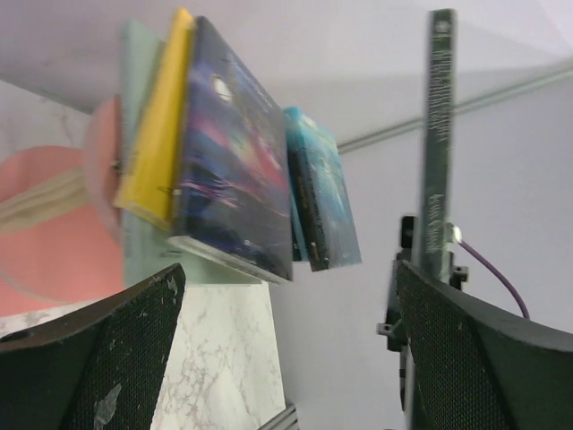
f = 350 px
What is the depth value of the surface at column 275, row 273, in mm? 315 mm.
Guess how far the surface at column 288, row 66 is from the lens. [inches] 26.1 in.
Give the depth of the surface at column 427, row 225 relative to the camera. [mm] 170 mm.
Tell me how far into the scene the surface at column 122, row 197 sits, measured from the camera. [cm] 22.2 cm.
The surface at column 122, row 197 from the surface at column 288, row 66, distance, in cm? 52.6 cm.
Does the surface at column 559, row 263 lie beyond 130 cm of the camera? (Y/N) N.
